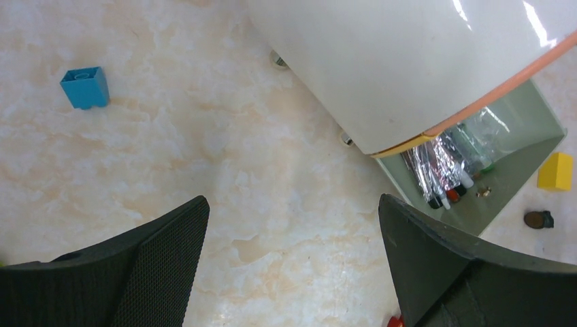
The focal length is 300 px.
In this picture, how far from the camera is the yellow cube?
Around 39.5 centimetres

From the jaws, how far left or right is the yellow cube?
Right 35.7 centimetres

